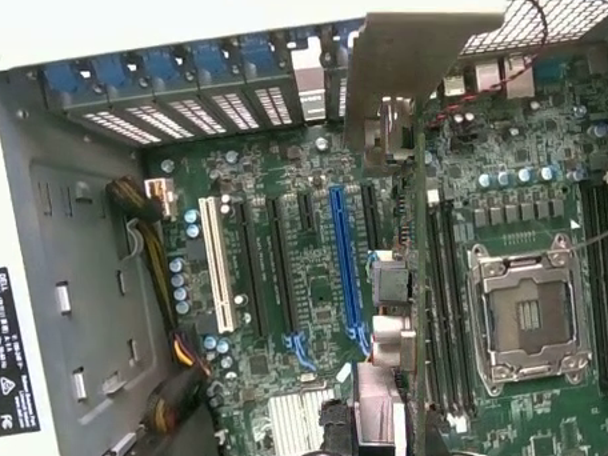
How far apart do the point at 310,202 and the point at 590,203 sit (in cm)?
18.3

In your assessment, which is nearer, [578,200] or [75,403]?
[75,403]

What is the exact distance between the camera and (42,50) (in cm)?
20.3

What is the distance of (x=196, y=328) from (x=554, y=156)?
25.9cm

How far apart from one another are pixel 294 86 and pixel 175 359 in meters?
0.191

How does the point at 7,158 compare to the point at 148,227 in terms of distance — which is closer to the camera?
the point at 7,158

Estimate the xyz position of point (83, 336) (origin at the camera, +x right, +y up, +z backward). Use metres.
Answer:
(-0.099, -0.049, -0.242)

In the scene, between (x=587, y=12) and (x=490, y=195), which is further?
(x=490, y=195)

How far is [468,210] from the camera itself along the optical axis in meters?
0.337

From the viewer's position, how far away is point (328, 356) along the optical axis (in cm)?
34.2

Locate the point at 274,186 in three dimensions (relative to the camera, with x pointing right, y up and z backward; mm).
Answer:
(-19, 27, -346)

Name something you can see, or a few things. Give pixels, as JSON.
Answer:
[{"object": "gpu", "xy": [404, 290]}]

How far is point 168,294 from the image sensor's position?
34.0cm

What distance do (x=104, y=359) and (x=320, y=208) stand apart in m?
0.157

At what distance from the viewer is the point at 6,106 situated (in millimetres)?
216

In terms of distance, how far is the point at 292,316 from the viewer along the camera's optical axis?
33.9 centimetres

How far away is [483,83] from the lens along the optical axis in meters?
0.311

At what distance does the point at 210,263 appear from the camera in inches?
13.21
